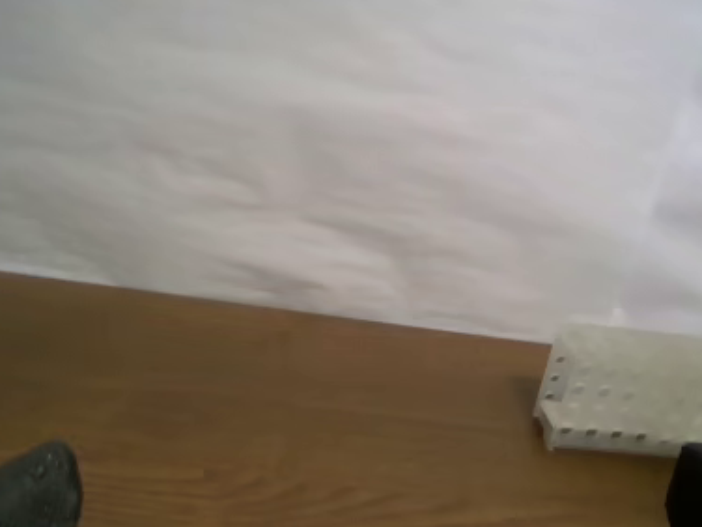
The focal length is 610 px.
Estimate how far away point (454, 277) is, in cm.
65.7
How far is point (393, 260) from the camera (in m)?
0.650
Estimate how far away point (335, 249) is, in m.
0.646
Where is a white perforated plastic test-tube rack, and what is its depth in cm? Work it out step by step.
Position in the image: (646, 389)
Edge pixels: (658, 454), (659, 332)
Size in pixels = √((659 - 658)² + (454 - 332)²) = 122 px
True size ≈ 10.3 cm
Depth = focal length × true size / size in pixels = 610 × 10.3 / 122 = 51.5 cm
